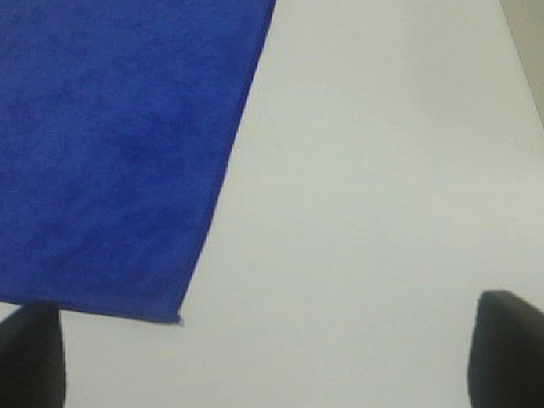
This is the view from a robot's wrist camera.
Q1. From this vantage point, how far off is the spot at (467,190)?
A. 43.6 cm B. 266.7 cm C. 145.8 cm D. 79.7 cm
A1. A

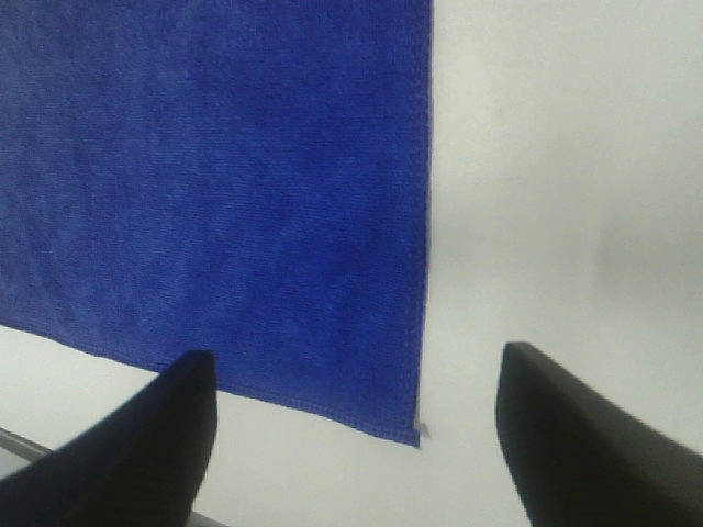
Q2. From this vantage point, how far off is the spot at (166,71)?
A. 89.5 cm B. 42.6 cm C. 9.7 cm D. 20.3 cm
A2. D

